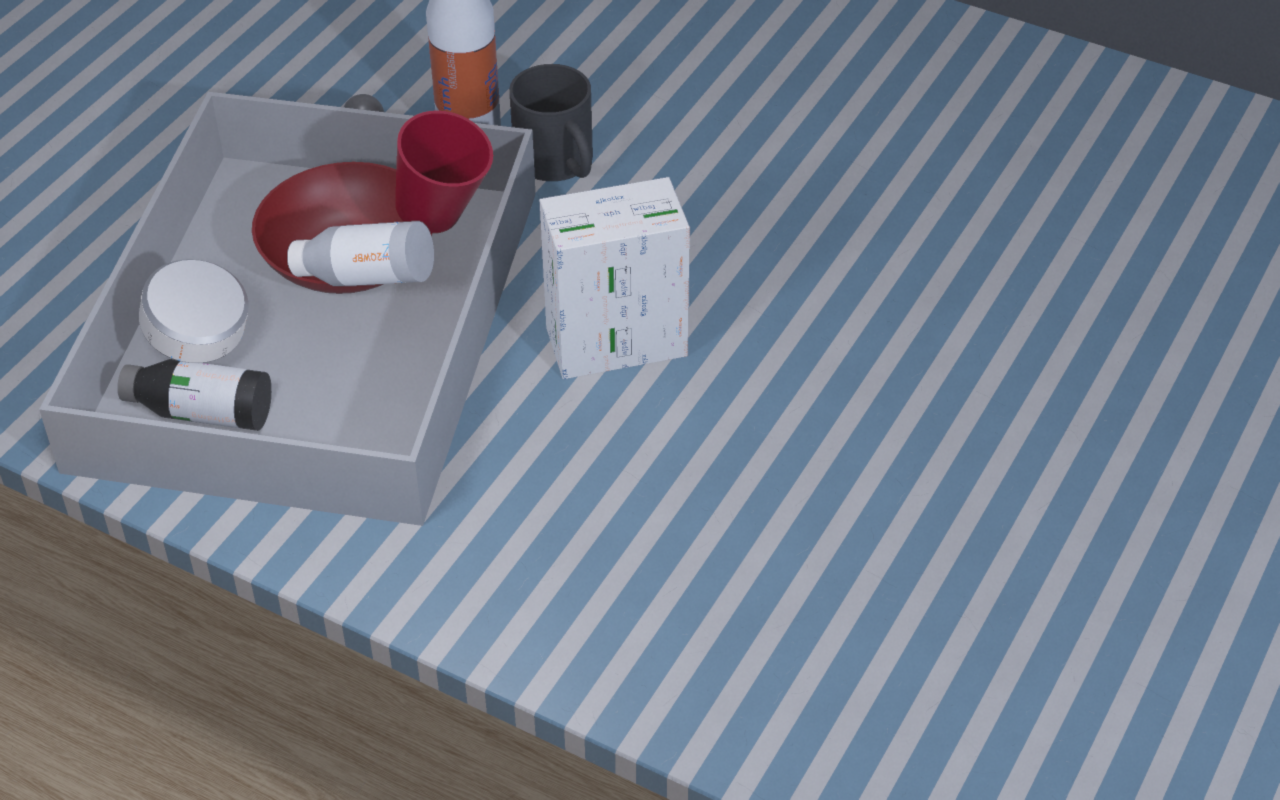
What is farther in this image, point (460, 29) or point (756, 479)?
point (460, 29)

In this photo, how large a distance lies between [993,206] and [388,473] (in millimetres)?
633

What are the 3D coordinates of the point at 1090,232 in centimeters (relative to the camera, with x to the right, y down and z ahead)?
(40.2, -14.9, 184.9)

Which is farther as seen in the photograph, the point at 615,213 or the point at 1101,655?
the point at 615,213

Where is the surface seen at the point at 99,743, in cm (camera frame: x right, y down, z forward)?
(-62.7, 39.8, 240.6)

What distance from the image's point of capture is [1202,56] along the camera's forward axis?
1.987 m

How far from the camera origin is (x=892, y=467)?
5.440ft

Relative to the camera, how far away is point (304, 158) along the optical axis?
190.3cm

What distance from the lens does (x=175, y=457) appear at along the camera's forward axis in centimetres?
161.5

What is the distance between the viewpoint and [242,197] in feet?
6.177

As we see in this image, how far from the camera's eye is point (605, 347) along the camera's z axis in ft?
5.617

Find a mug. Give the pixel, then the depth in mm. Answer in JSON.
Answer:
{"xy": [555, 119], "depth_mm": 1848}

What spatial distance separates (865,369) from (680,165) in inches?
11.96

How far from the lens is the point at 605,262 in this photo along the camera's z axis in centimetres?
164.3

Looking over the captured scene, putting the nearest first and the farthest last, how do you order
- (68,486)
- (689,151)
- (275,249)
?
(68,486), (275,249), (689,151)

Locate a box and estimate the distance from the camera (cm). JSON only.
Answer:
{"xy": [615, 277], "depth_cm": 165.8}

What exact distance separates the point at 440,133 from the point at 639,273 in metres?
0.237

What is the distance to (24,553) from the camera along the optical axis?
8.535ft

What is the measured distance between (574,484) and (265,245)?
36.9cm
